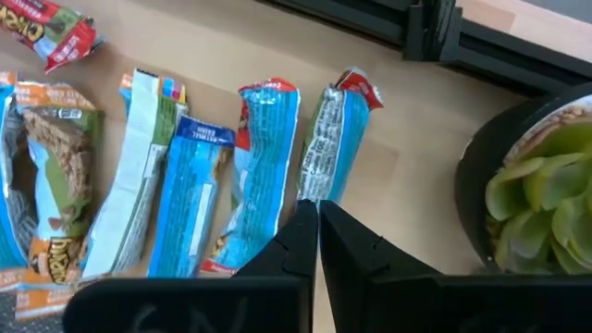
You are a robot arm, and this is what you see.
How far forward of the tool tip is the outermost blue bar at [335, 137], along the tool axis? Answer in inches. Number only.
2.1

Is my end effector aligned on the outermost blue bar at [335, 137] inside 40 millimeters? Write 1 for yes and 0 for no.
1

